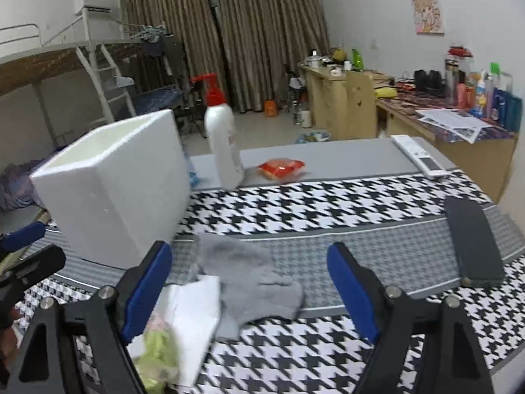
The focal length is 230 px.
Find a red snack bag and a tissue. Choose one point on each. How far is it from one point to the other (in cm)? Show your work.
Red snack bag: at (281, 168), depth ≈ 40.2 cm
Tissue: at (192, 318), depth ≈ 19.7 cm
Offset in the image plane ≈ 19.4 cm
Depth offset = 40.2 − 19.7 = 20.5 cm
Straight-line distance = √(offset in the image plane² + depth offset²) = √(19.4² + 20.5²) = 28.2 cm
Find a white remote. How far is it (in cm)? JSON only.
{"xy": [419, 155], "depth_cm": 37.3}
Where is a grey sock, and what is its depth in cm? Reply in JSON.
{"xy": [249, 276], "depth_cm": 24.2}
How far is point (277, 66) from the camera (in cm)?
339.6
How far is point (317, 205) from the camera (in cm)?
33.7
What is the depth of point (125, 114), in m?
3.071
